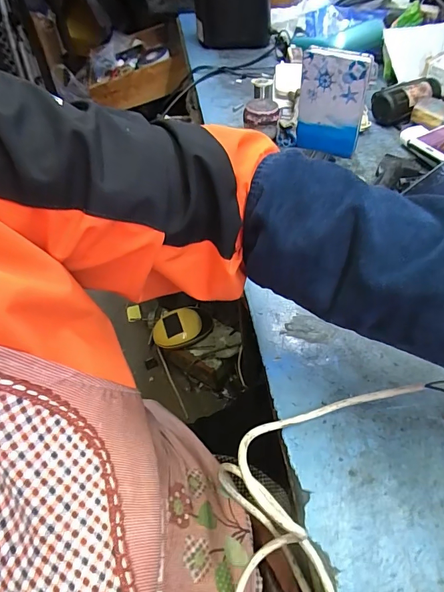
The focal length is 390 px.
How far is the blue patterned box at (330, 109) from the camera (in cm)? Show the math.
Endpoints: (341, 49), (322, 152)
Actual size ≈ 16.0 cm
Size in the image = √((341 - 322)² + (152 - 49)²) = 105 px
Depth = focal length · actual size / size in the image = 390 · 16.0 / 105 = 59.4 cm
